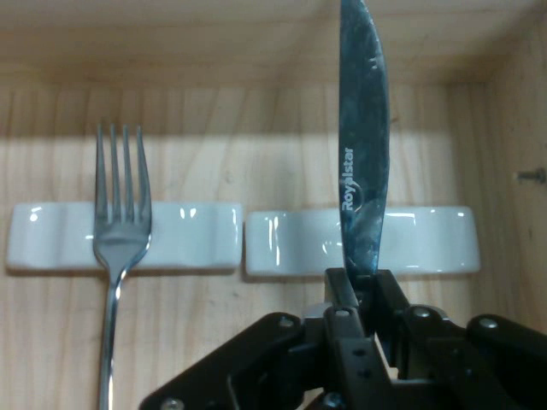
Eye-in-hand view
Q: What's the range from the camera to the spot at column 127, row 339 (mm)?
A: Close to 256mm.
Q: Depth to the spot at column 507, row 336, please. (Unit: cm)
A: The spot at column 507, row 336 sits about 12.7cm away.
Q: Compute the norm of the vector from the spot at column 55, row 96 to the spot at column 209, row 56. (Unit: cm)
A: Estimated: 9.6cm.
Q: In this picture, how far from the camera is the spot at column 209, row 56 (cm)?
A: Maybe 26.1cm.
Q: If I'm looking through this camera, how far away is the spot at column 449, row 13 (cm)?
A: Looks like 23.3cm.
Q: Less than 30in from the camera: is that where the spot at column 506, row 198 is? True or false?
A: True.
